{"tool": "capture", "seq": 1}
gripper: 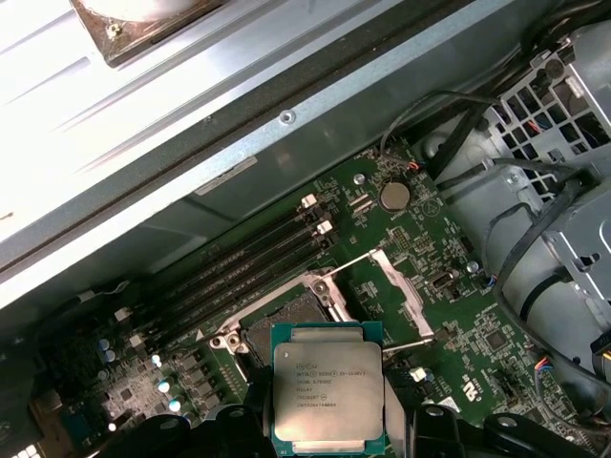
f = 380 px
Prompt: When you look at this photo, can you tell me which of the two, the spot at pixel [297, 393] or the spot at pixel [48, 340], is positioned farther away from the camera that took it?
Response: The spot at pixel [48, 340]

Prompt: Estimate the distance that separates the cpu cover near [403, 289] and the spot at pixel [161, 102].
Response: Approx. 23.0 cm

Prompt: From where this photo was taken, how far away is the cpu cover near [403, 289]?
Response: Approx. 26.4 cm

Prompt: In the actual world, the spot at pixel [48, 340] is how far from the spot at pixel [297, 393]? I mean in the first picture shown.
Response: Approx. 20.9 cm

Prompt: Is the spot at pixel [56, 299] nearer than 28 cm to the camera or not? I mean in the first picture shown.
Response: Yes

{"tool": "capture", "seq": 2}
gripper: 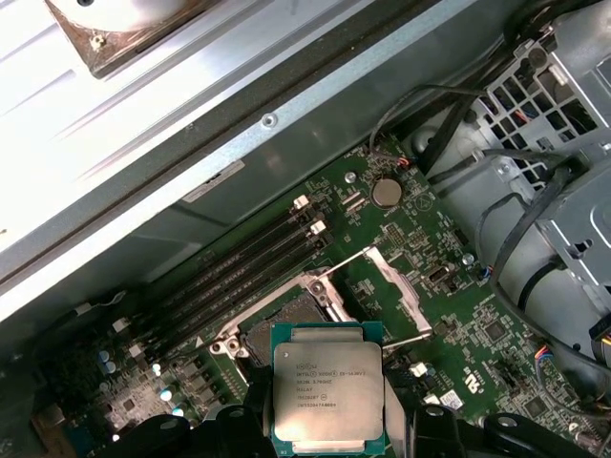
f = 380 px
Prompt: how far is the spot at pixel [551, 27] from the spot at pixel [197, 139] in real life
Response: Approx. 19.6 cm

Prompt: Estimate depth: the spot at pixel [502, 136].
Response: Approx. 26.8 cm

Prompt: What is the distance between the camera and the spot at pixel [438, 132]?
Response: Approx. 27.9 cm

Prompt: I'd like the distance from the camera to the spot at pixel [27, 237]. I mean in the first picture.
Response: Approx. 12.6 cm

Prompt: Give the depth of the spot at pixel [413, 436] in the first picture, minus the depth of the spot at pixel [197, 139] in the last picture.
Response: -2.5 cm

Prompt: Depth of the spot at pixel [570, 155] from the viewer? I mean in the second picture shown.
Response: Approx. 21.7 cm

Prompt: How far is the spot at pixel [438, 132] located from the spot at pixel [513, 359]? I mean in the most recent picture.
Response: Approx. 17.0 cm

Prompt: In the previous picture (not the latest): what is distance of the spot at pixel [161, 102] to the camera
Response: Approx. 29.1 cm

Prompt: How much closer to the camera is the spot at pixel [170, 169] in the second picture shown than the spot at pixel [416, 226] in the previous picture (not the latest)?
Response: 14.1 cm

